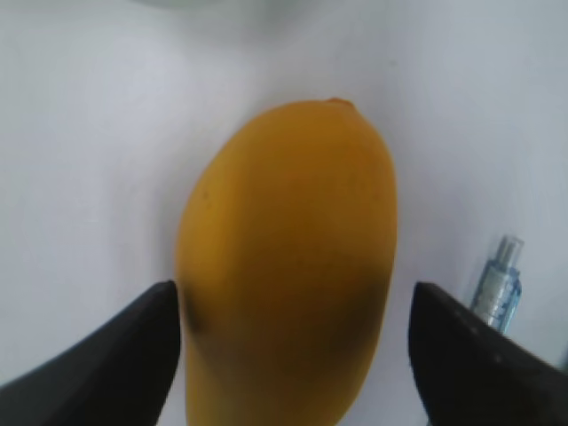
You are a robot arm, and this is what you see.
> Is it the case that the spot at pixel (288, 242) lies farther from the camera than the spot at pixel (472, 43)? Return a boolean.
False
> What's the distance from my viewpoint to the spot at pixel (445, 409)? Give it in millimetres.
Approx. 97 mm
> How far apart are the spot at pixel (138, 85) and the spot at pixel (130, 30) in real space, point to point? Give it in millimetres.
Approx. 17 mm
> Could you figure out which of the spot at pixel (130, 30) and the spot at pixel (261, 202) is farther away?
The spot at pixel (130, 30)
